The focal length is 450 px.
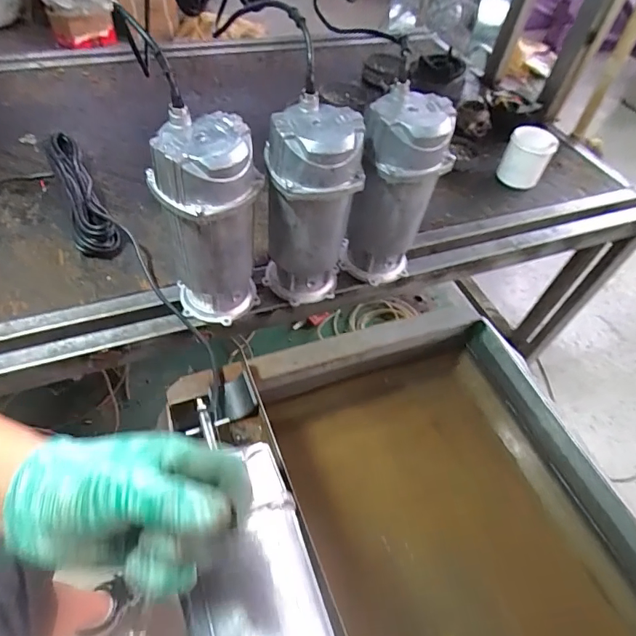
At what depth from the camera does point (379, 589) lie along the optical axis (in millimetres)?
717

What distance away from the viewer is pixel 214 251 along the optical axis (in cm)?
60.6

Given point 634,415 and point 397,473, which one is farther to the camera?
point 634,415

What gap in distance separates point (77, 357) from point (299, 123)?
1.576 feet

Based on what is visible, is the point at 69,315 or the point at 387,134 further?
the point at 69,315

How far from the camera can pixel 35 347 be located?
675mm

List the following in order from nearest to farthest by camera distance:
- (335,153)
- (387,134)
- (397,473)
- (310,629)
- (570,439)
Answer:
(310,629), (335,153), (387,134), (570,439), (397,473)

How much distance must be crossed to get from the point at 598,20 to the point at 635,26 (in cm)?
8.1

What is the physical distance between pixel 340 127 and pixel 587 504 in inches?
26.38

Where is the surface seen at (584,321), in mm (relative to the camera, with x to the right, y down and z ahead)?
(1147, 16, 1976)

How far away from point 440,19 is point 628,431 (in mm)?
2011

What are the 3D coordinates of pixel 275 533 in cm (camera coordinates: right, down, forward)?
(-4.2, 21.2, 43.6)

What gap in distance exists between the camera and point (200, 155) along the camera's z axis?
525mm

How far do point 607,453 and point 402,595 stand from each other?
1.23m

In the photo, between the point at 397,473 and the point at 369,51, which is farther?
the point at 369,51

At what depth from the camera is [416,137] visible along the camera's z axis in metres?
0.61

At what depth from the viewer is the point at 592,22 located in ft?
3.60

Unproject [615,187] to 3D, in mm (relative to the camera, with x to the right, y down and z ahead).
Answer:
(733, -321, 1138)

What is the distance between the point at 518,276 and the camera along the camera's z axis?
2.07 meters

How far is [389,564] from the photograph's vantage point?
0.73m

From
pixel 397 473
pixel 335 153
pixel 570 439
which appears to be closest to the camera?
pixel 335 153

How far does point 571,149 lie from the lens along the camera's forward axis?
1.23 metres

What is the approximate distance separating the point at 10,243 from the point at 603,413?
191.5 cm
